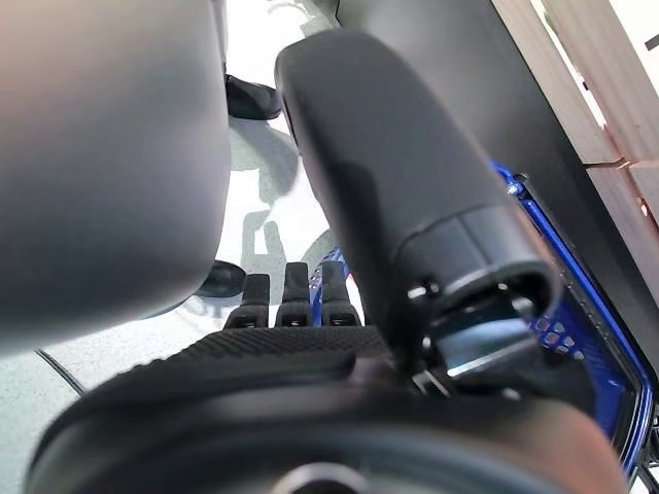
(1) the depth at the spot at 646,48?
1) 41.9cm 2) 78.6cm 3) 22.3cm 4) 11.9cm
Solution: 3
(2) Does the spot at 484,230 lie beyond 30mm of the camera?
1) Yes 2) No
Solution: 1
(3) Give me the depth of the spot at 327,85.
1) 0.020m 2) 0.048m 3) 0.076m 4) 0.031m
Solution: 3
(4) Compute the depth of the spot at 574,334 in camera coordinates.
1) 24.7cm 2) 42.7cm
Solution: 2
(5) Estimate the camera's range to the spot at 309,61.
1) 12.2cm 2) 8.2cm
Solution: 2
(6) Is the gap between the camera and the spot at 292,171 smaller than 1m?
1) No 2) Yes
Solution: 2
